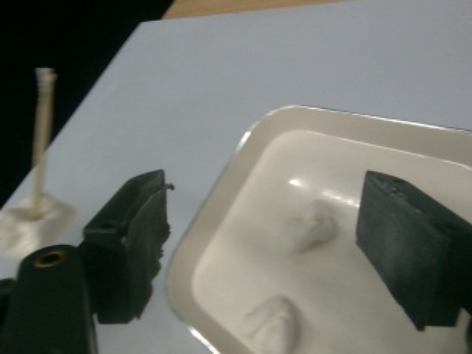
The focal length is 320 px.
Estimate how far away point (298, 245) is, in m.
0.181
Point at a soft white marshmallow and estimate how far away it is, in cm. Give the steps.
Pixel: (269, 323)
Opposite edges: (242, 325), (295, 325)
Apparent size = 295 - 242 = 53 px
True size ≈ 2.9 cm
Distance from the camera = focal length · true size / apparent size = 320 · 2.9 / 53 = 17.5 cm
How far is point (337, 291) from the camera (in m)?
0.161
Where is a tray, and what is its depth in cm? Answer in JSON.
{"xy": [310, 148], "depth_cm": 21.0}
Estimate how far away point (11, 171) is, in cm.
65.4
